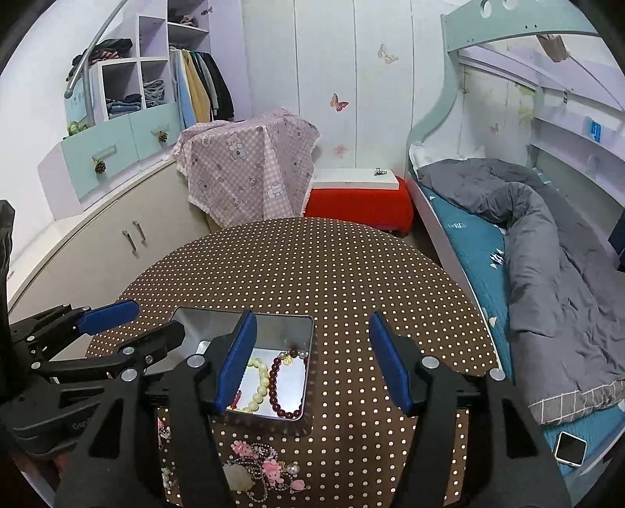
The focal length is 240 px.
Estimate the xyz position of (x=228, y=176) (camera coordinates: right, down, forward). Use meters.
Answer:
(-0.388, -0.371, 1.048)

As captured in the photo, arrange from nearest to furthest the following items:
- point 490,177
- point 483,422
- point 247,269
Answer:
point 483,422 → point 247,269 → point 490,177

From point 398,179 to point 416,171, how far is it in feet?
0.766

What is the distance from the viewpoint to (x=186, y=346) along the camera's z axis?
0.742 feet

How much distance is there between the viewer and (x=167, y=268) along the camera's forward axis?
1.239 ft

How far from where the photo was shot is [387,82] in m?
1.236

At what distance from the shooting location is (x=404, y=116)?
1361 millimetres

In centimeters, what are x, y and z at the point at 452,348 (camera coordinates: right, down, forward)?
(15.9, 10.5, 22.5)

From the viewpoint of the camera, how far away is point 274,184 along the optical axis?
100.1cm

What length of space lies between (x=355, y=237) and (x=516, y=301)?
535 millimetres

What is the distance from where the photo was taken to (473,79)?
104.5 centimetres

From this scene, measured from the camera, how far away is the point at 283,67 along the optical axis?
125.3cm

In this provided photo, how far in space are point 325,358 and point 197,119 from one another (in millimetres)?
1358

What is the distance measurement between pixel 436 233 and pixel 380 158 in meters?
0.805

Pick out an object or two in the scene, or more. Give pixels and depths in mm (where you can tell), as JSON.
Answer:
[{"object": "dark red bead bracelet", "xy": [283, 391]}, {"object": "bunk bed", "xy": [452, 72], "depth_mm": 1053}]

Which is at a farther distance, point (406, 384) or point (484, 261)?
point (484, 261)

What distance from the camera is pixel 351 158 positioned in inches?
63.74

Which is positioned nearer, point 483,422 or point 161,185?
point 483,422
